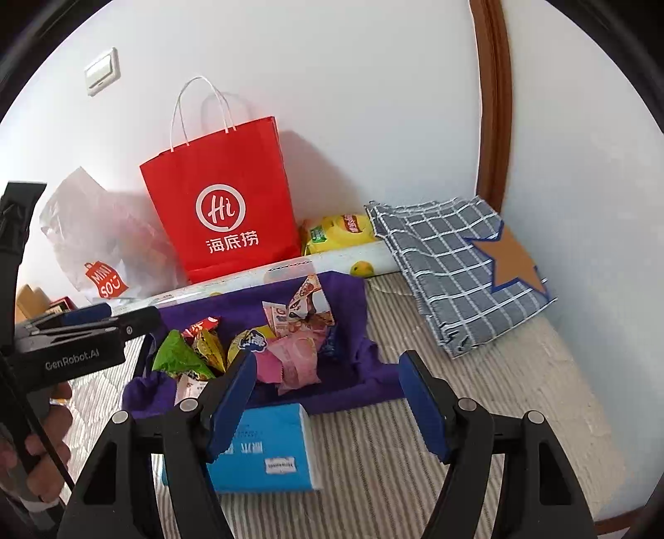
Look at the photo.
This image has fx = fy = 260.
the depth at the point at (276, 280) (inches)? It's 15.8 in away.
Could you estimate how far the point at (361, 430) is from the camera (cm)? Its depth is about 24.8 cm.
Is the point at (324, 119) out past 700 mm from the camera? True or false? false
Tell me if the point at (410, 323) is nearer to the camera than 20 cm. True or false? false
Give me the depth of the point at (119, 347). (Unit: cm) The camera is 10.2 cm from the point at (119, 347).
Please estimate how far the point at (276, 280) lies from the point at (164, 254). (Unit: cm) Straight line: 24.8 cm.
